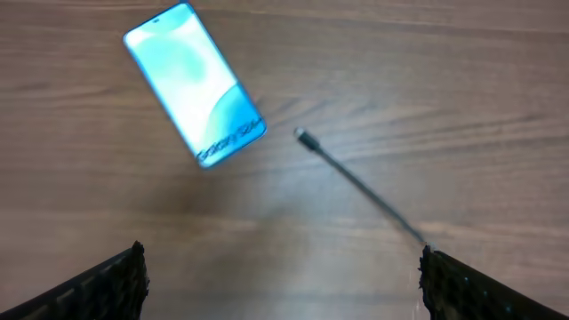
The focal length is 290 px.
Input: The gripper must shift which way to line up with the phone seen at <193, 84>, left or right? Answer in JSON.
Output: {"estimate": "left"}
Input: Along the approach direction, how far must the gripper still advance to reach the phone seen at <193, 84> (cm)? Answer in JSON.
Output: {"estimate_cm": 21.6}
